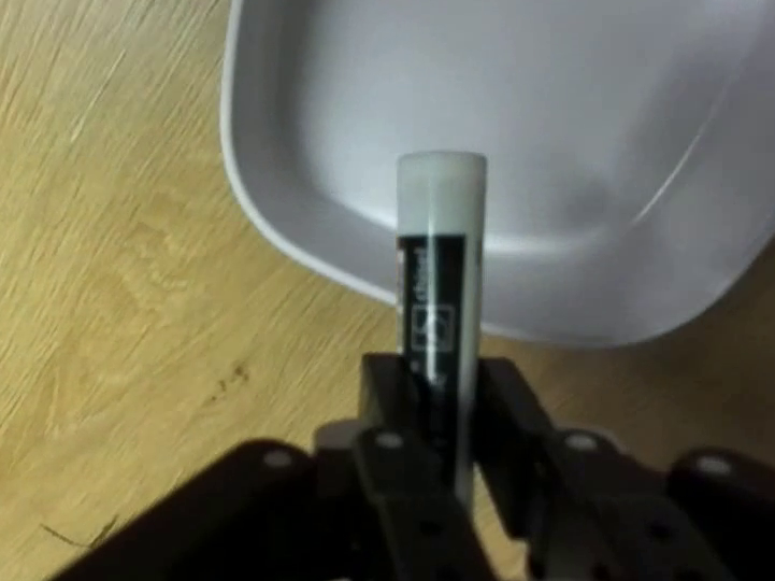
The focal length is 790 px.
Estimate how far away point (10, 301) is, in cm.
34.2
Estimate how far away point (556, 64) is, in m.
0.279
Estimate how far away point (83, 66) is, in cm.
29.7
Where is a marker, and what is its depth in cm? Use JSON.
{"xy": [440, 173], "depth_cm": 15.8}
